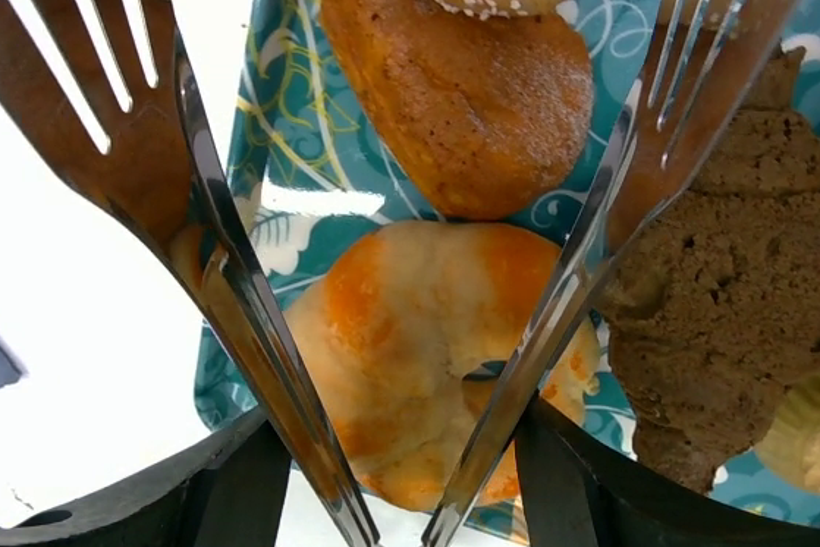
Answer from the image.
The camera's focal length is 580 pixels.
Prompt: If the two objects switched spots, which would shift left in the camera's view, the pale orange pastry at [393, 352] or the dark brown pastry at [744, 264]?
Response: the dark brown pastry

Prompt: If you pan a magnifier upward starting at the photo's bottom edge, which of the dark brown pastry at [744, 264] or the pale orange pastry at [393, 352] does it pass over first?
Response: the pale orange pastry

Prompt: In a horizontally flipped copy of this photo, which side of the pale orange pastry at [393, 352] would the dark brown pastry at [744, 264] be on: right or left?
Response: left

